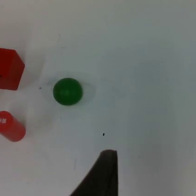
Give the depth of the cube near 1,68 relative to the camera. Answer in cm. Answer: That's 41.4 cm.
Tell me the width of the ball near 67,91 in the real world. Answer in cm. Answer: Probably around 4.3 cm.
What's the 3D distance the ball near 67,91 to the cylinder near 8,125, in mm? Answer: That's roughly 93 mm.
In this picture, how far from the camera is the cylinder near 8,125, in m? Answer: That's 0.370 m.
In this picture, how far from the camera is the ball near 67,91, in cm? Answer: 41.6 cm from the camera.
